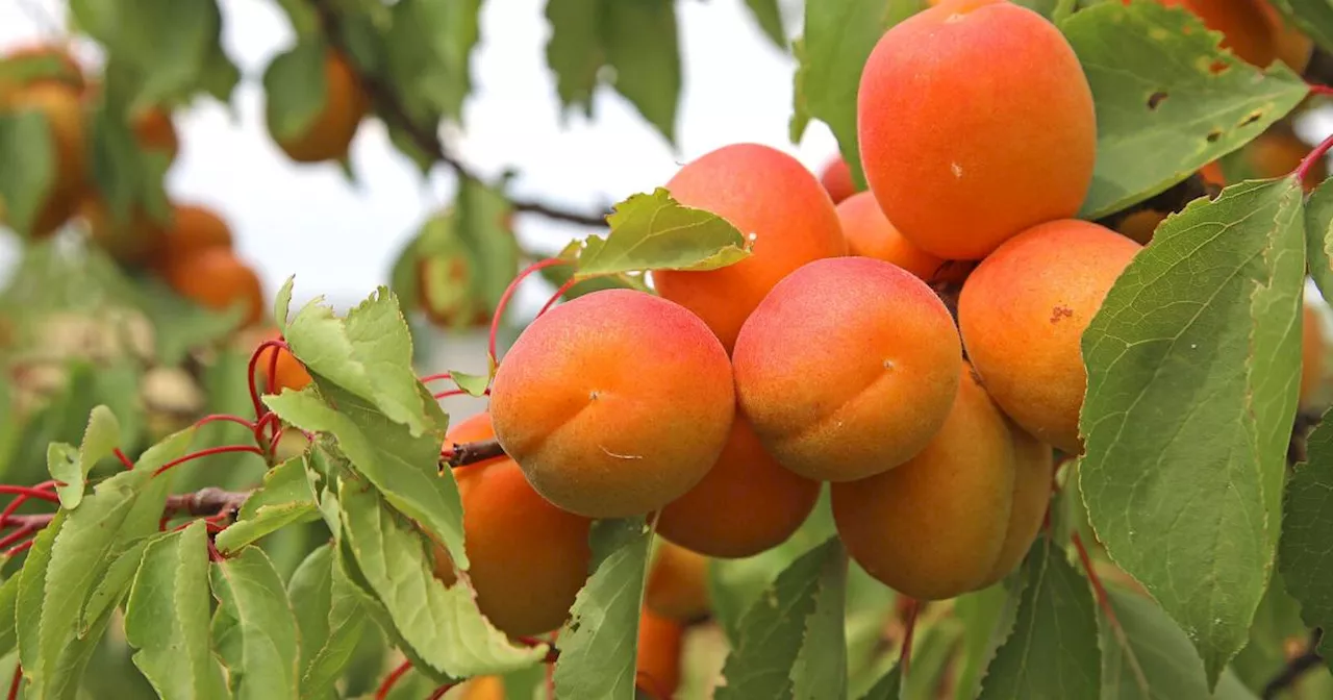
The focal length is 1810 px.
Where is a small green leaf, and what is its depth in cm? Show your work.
Location: (174, 618)
Edge pixels: (170, 534), (180, 698)
Size in pixels = √((180 − 170)² + (698 − 534)²) = 164 px
Physical size ≈ 3.1 cm
Depth = focal length × physical size ÷ size in pixels = 1810 × 3.1 ÷ 164 = 34.2 cm
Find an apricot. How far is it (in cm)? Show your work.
Location: (613, 401)
Edge pixels: (496, 425), (731, 380)
Size in pixels = √((731 − 496)² + (425 − 380)²) = 239 px
Physical size ≈ 4.6 cm
Depth = focal length × physical size ÷ size in pixels = 1810 × 4.6 ÷ 239 = 34.8 cm
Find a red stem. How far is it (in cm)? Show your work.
Location: (510, 294)
Edge pixels: (491, 357), (548, 257)
Size in pixels = √((548 − 491)² + (357 − 257)²) = 115 px
Physical size ≈ 2.5 cm
Depth = focal length × physical size ÷ size in pixels = 1810 × 2.5 ÷ 115 = 39.3 cm
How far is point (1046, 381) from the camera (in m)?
0.362
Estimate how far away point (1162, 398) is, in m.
0.347
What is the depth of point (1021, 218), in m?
0.385
